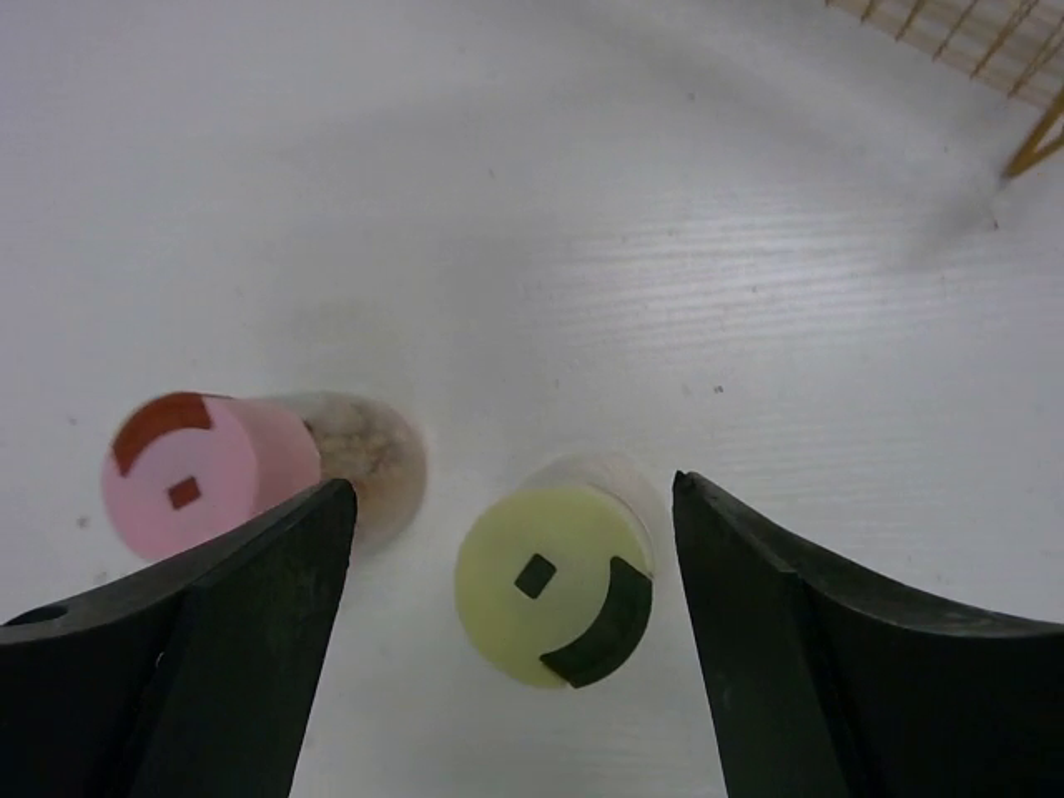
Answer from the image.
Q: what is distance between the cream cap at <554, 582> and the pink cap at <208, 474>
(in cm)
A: About 9.1 centimetres
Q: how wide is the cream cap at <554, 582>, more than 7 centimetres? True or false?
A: False
